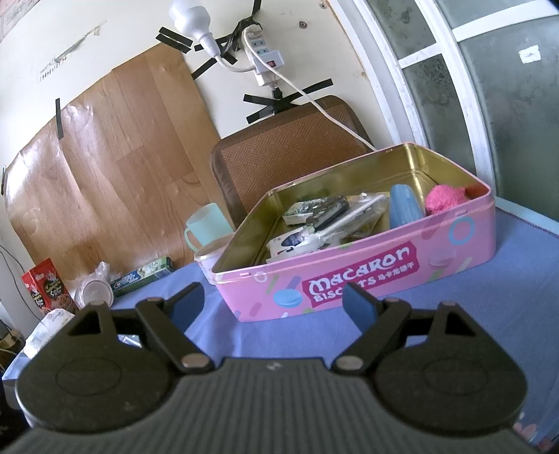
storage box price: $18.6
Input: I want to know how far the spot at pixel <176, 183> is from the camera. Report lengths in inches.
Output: 23.8 in
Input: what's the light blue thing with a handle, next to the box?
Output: it's a mug.
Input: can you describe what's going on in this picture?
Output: a black two-fingered gripper is open over a table with a blue covering. a pink patterned box with a few items inside sits on the table, with a light blue mug and some other small things off to the left. behind it there are brown boards leaning on a white wall, a power strip with a white cord, and some framed glass panels on the right.
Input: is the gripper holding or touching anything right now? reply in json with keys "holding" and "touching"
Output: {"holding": null, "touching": null}
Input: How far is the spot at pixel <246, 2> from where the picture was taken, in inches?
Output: 19.4 in
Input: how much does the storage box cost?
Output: the storage box costs $18.6.
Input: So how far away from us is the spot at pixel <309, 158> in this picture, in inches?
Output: 22.8 in
